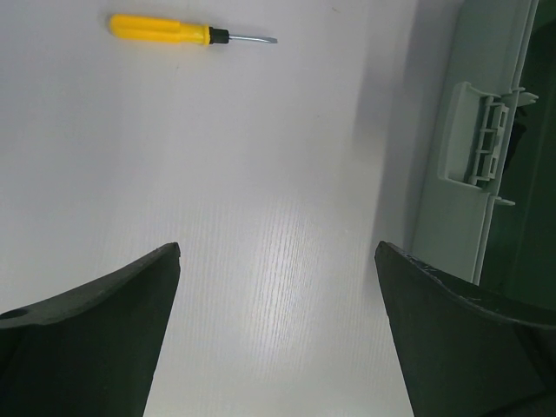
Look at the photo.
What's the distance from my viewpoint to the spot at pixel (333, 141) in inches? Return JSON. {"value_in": 14.4}
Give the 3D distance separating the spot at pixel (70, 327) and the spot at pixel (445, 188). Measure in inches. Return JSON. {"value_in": 14.7}
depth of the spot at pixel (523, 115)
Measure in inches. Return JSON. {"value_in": 17.1}
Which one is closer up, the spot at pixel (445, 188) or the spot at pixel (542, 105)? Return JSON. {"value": "spot at pixel (445, 188)"}
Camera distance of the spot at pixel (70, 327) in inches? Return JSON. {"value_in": 2.9}
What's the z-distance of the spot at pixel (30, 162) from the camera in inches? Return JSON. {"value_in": 10.9}
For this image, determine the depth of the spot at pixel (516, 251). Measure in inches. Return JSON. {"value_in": 18.7}
